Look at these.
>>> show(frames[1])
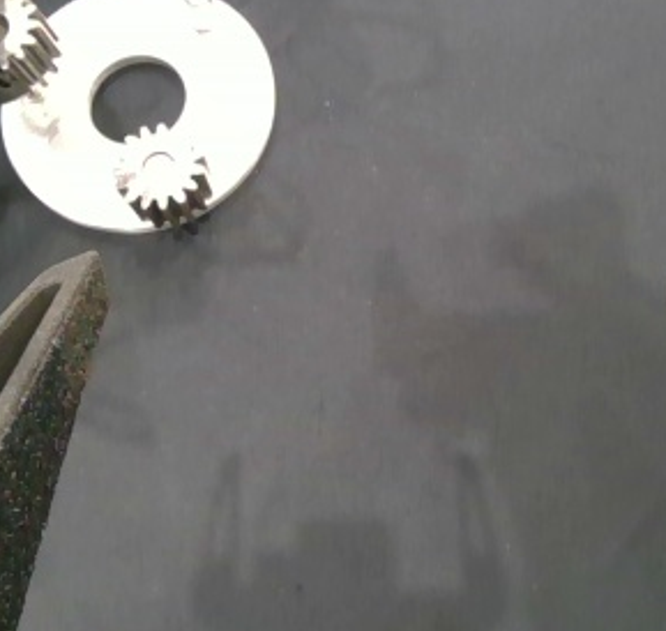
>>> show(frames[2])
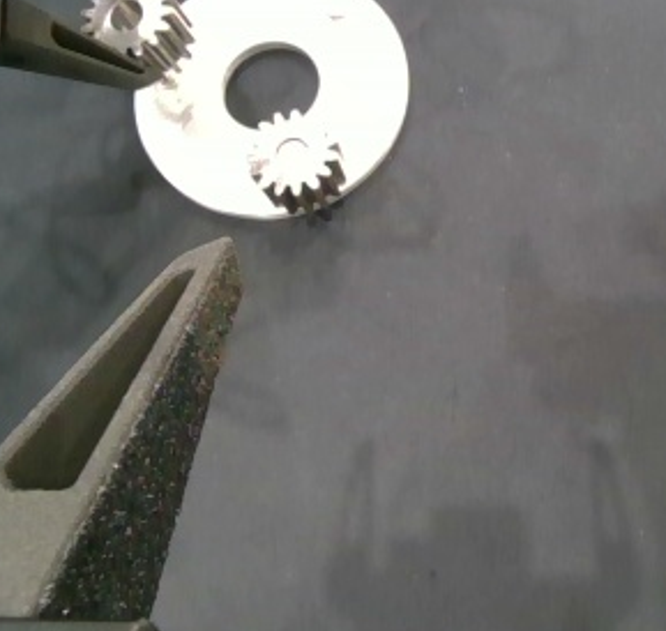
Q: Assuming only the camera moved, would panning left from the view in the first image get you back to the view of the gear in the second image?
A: yes
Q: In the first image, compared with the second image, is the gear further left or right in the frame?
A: left
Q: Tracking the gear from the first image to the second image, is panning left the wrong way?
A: yes
